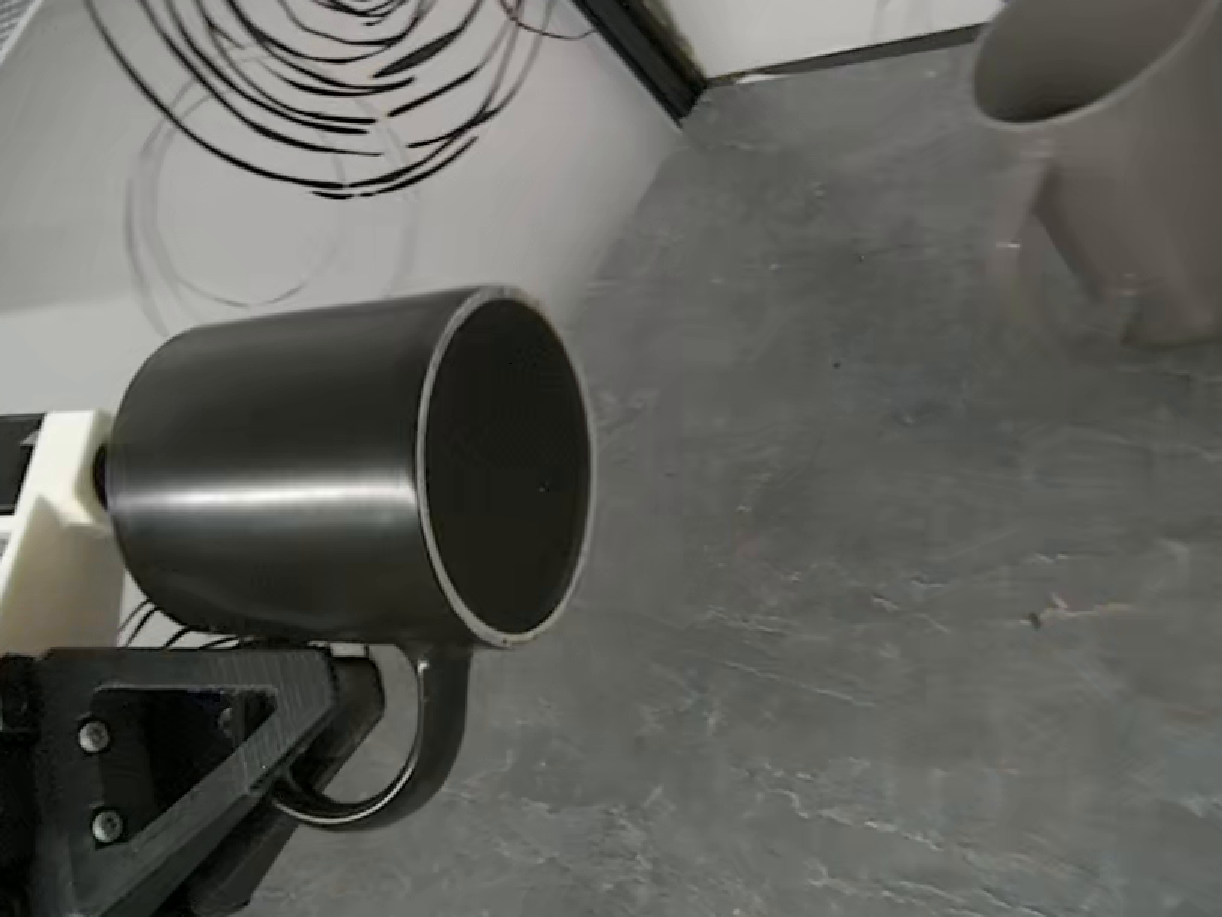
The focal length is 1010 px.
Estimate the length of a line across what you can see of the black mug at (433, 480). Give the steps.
Physical span ≈ 10.8 cm
Endpoints: (206, 630), (582, 382)
Apparent span = √((582 - 206)² + (630 - 382)²) = 450 px
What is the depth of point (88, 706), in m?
0.257
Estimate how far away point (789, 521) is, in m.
0.466
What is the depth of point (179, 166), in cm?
62.7
